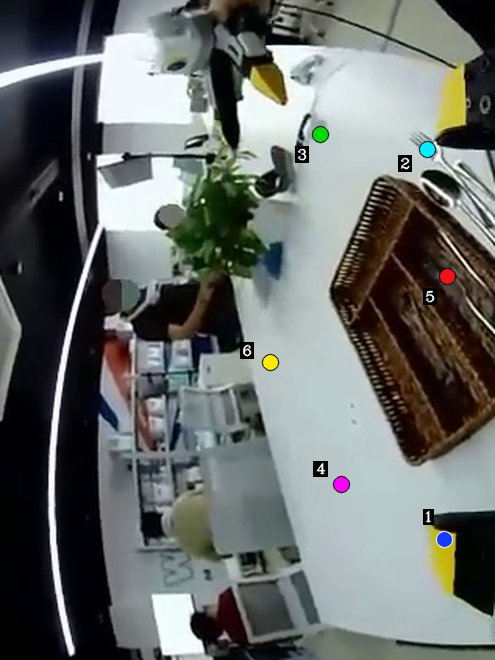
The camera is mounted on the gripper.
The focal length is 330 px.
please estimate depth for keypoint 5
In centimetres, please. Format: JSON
{"estimate_cm": 36.0}

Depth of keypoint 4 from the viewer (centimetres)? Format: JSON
{"estimate_cm": 62.7}

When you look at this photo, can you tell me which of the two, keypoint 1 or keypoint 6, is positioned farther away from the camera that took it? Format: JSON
{"estimate": "keypoint 6"}

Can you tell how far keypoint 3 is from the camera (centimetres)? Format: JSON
{"estimate_cm": 69.0}

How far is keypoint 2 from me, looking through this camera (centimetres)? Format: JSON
{"estimate_cm": 37.3}

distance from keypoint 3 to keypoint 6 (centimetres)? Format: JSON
{"estimate_cm": 72.9}

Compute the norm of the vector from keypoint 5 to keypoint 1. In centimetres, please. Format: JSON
{"estimate_cm": 36.9}

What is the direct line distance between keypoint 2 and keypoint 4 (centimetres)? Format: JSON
{"estimate_cm": 65.2}

